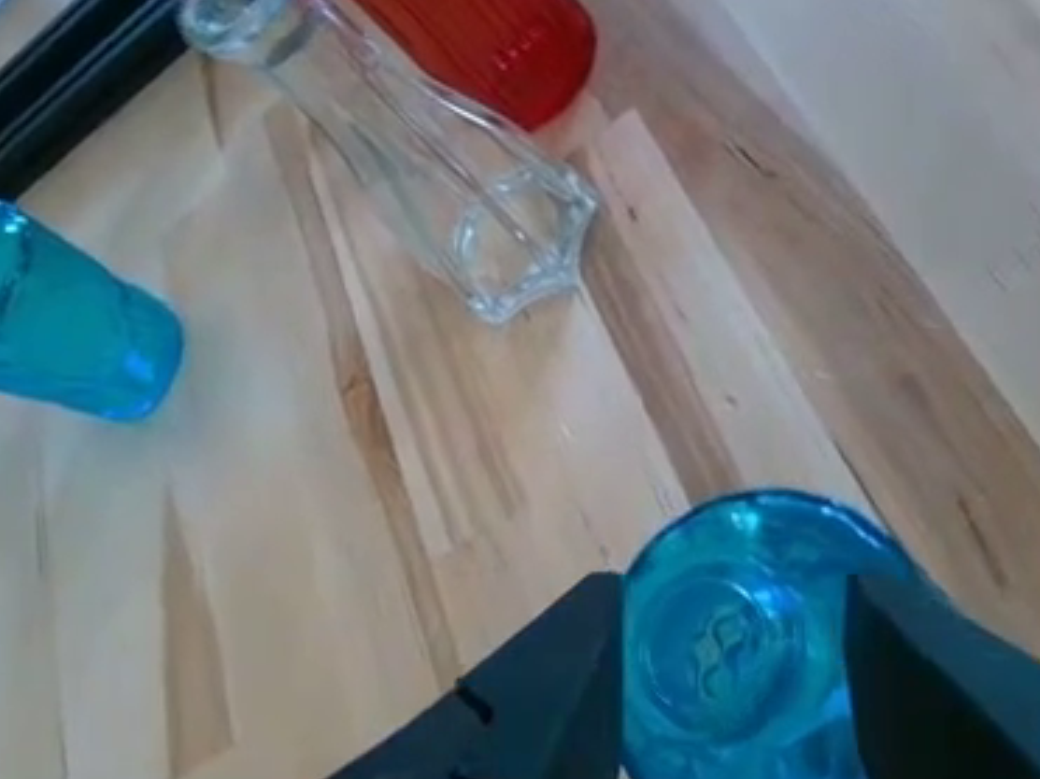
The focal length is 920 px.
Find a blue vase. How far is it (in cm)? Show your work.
Pixel: (21, 323)
Edges: (3, 390), (42, 227)
Apparent span = sqrt((42 - 3)^2 + (390 - 227)^2) = 168 px
Actual span ≈ 6.3 cm
Distance = focal length * actual span / apparent span = 920 * 6.3 / 168 = 34.5 cm
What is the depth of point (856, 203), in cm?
27.4
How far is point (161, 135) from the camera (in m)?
0.450
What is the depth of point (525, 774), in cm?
6.0
